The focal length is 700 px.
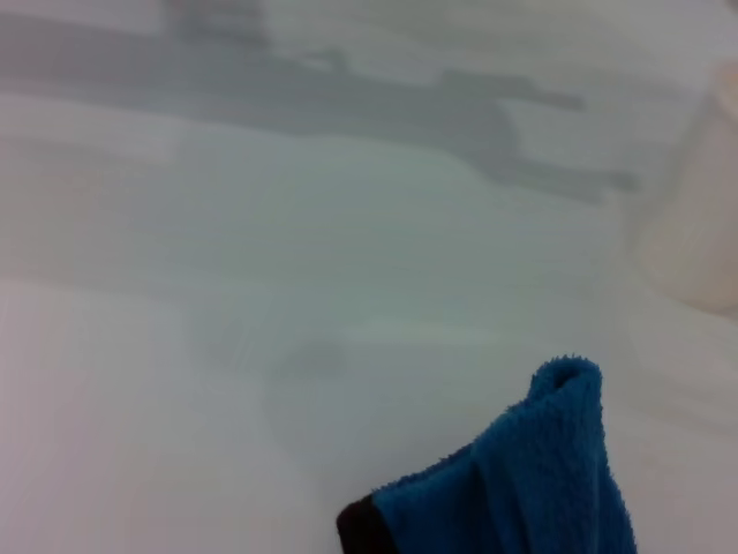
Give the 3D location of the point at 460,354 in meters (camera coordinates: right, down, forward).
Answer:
(0.035, 0.032, 0.295)

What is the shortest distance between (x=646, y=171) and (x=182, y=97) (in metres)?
0.257

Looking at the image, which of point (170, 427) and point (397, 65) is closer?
point (170, 427)

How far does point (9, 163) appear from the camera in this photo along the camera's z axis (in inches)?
12.80

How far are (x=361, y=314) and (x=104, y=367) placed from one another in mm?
104

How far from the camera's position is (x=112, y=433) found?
251mm

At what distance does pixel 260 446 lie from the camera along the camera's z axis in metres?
0.257

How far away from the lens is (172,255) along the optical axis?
1.002ft

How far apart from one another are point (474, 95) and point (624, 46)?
0.133m

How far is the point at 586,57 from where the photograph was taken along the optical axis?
1.504ft

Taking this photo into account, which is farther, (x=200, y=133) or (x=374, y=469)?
(x=200, y=133)

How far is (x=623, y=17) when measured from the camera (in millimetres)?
498

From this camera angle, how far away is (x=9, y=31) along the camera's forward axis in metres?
0.385

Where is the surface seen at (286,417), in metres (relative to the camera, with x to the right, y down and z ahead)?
(-0.034, 0.053, 0.265)

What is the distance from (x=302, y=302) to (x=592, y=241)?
0.151 m

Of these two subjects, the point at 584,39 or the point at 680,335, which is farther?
the point at 584,39

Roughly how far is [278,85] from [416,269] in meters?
0.145

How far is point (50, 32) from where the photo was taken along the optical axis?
0.390m

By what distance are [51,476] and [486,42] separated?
1.160 ft

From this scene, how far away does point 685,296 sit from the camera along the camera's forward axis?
0.330 m

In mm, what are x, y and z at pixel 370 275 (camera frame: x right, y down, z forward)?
(-3, -2, 315)
